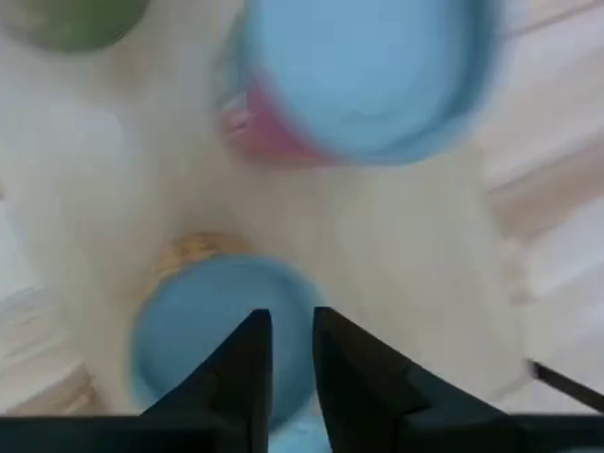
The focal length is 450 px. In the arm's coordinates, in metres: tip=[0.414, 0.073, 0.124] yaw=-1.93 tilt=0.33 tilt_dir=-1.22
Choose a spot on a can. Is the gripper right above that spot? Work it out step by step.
Can: pixel (354, 80)
Where the gripper would land: (210, 255)
Offset right in the picture ≈ 0.016 m
Offset up in the picture ≈ 0.060 m
Picture right, in the arm's axes = (cos(yaw), sin(yaw)) = (cos(-1.93), sin(-1.93)) = (-0.352, -0.936)
Picture up, in the arm's axes = (-sin(yaw), cos(yaw)) = (0.936, -0.352)
Move = offset right * picture right + offset up * picture up = 0.016 * (-0.352, -0.936) + 0.060 * (0.936, -0.352) = (0.051, -0.036) m
Goal = tip + move = (0.414, 0.073) + (0.051, -0.036) = (0.465, 0.037) m
Distance to move = sqrt(0.051^2 + (-0.036)^2) = 0.062 m
Lined up (within 0.02 m)? 0.062 >= 0.02, so no
